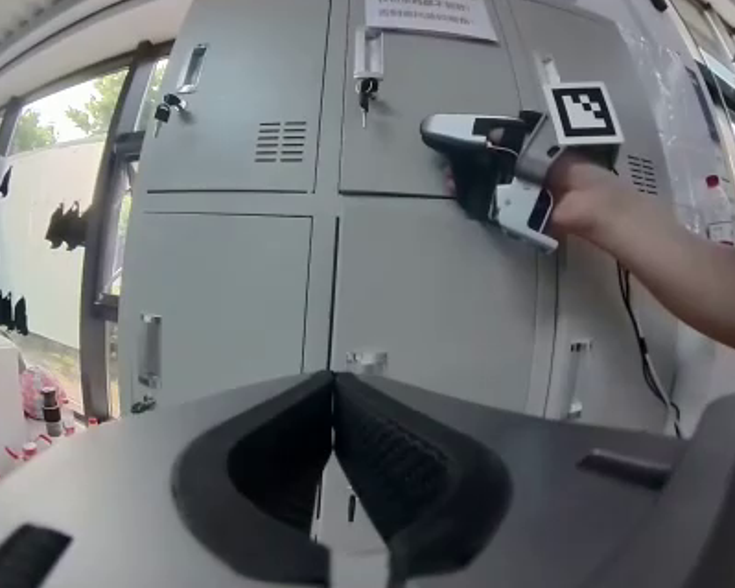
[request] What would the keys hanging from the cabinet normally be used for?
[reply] Locking and unlocking the doors
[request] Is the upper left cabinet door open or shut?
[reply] Shut
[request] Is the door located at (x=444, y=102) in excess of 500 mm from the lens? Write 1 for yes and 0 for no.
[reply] 0
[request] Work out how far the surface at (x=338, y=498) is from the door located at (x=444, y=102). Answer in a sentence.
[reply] The real-world distance between the surface at (x=338, y=498) and the door located at (x=444, y=102) is approximately 555 mm.
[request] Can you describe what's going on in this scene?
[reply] A gripper with black fingers faces a grey metal locker cabinet, with keys hanging from some of its locks. On the right, a person's arm reaches in holding a grey and black device with a black-and-white square marker on it. A window on the left shows greenery outside.
